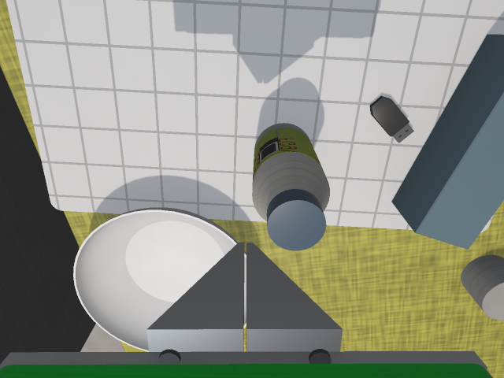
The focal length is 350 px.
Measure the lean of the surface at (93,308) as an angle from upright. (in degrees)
18
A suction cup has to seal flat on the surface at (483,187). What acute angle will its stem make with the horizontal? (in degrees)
90
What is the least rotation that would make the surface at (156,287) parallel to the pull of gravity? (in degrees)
90
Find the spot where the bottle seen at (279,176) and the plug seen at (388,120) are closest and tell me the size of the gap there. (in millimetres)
50
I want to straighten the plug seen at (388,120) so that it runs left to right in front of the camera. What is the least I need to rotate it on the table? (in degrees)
45
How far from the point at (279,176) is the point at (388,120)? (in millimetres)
122
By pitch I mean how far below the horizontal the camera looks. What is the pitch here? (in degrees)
65
